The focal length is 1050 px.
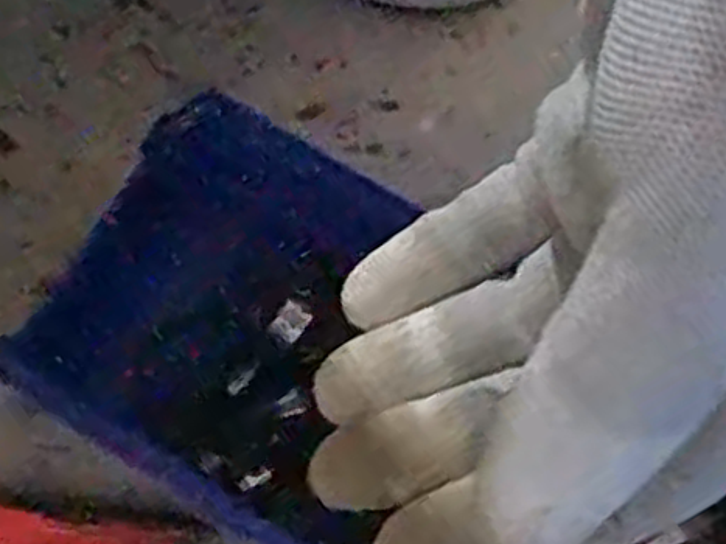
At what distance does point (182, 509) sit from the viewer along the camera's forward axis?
46.7 cm

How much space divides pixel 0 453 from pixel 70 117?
17.8 cm

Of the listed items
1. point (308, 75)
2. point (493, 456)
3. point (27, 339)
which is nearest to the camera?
point (493, 456)

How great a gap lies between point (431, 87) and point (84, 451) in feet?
0.82

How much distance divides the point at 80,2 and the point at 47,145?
8.5 cm

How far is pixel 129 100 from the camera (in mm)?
553

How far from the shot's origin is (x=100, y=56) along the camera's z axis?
1.839 ft

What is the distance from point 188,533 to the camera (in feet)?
1.52

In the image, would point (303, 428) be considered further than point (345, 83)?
No

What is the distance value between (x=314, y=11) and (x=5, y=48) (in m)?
0.17

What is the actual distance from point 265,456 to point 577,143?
0.30 metres

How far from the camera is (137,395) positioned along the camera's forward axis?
19.03 inches

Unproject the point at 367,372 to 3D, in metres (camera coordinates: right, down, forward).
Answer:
(0.001, 0.019, 0.202)

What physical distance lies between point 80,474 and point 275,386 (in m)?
0.10

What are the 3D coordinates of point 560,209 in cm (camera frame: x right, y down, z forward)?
(3.5, -1.1, 19.0)

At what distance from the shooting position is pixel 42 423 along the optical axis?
0.49 metres

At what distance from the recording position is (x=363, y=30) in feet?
1.80

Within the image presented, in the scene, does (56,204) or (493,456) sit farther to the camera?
(56,204)

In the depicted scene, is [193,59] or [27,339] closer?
[27,339]

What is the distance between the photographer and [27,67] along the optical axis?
557mm

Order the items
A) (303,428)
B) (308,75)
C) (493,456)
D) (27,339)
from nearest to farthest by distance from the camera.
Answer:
(493,456) → (303,428) → (27,339) → (308,75)

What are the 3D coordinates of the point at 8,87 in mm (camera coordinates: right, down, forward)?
(-187, -97, 553)

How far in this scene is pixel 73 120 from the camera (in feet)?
1.80
